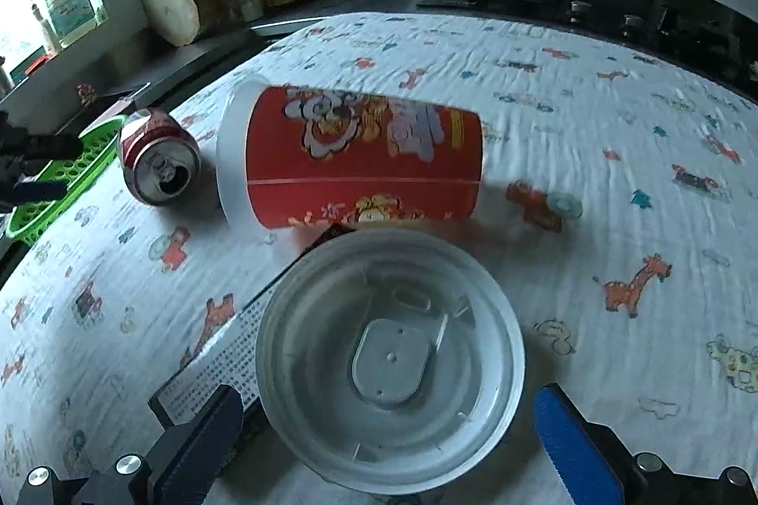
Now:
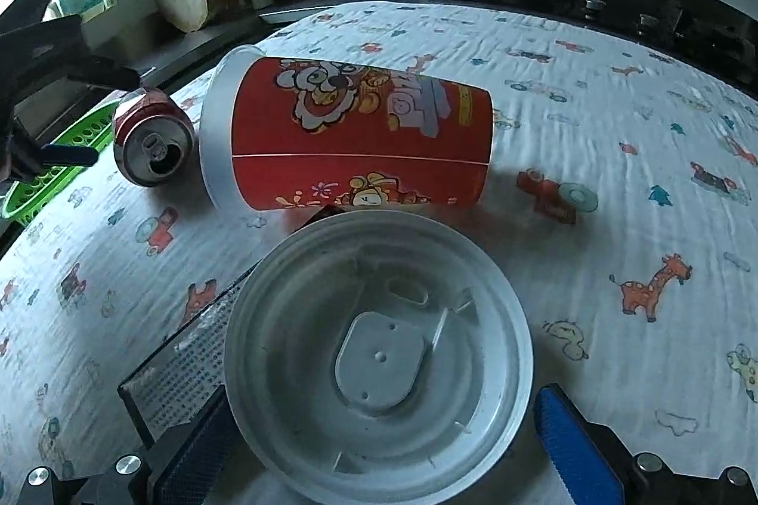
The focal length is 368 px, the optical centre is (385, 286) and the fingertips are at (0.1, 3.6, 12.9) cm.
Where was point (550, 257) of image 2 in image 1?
[539, 263]
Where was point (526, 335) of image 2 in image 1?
[518, 336]
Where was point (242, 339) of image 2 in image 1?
[268, 350]
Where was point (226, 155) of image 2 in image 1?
[241, 182]
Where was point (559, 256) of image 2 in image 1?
[547, 261]
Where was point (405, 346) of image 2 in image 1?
[412, 348]
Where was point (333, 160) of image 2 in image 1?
[340, 184]
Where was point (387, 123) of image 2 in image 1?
[387, 149]
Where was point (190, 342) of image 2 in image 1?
[217, 355]
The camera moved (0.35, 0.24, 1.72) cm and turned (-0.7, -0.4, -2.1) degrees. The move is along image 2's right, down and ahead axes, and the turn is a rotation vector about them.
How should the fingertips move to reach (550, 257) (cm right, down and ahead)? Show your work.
Match in image 1: (539, 263)
Lens distortion: small
Without the rotation = (539, 263) rotated by (0.7, 0.4, 2.1) degrees = (543, 264)
Parallax in x = 543 - 550 = -7 px, too small to triangulate
Depth by eye ~ 15.0 cm
Right of the camera ~ 7.3 cm
Down from the camera ~ -1.3 cm
From the fingertips = (right, down, depth) - fingertips = (7.3, -1.3, 15.0) - (0.1, 3.6, 12.9) = (7.2, -4.9, 2.1) cm
Would closing now pinch that exact spot? no
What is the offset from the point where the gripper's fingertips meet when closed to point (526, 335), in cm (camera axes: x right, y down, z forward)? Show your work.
Match in image 1: (518, 336)
Lens distortion: small
Without the rotation = (518, 336) rotated by (0.7, 0.4, 2.1) degrees = (519, 336)
Parallax in x = 519 - 526 = -7 px, too small to triangulate
Depth by eye ~ 11.3 cm
Right of the camera ~ 4.6 cm
Down from the camera ~ 1.6 cm
From the fingertips = (right, down, depth) - fingertips = (4.6, 1.6, 11.3) - (0.1, 3.6, 12.9) = (4.5, -2.0, -1.6) cm
Would closing now pinch that exact spot? no
